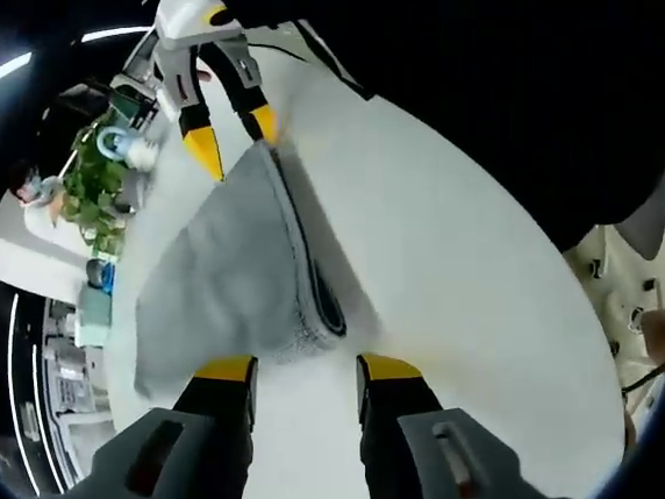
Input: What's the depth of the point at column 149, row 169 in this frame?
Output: Approx. 540mm
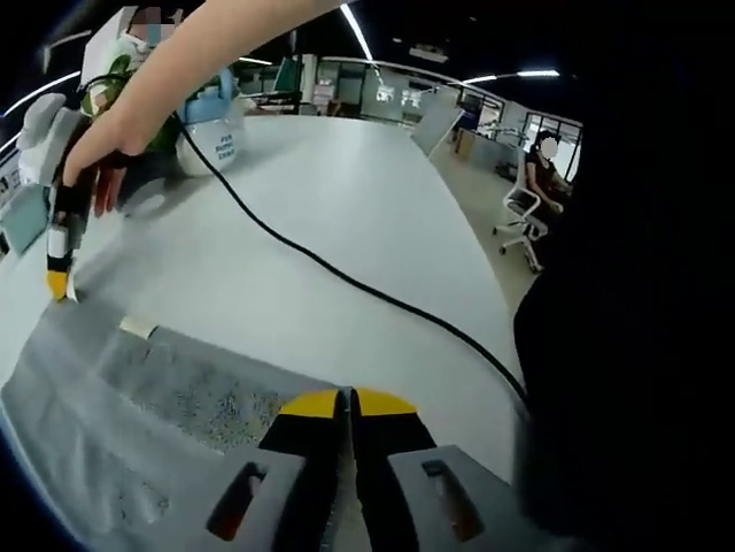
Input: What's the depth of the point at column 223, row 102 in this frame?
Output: Approx. 285mm
